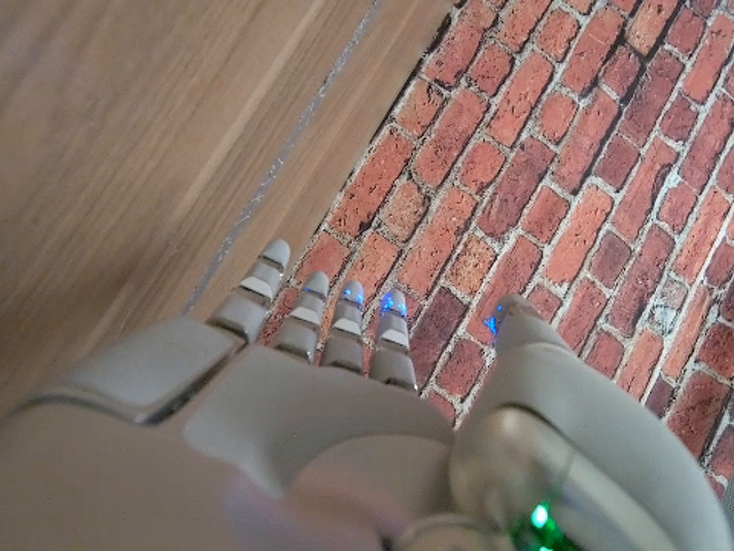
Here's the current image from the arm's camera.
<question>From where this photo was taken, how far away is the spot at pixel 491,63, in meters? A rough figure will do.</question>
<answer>0.61m or so.</answer>
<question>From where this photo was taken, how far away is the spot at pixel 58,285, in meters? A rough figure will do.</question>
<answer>0.16m or so.</answer>
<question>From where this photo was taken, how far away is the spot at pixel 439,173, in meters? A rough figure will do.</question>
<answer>0.58m or so.</answer>
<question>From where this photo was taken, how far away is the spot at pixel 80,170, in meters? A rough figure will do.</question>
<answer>0.14m or so.</answer>
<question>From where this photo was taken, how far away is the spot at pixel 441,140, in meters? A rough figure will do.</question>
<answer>0.58m or so.</answer>
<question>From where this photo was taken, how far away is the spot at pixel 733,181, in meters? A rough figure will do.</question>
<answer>0.63m or so.</answer>
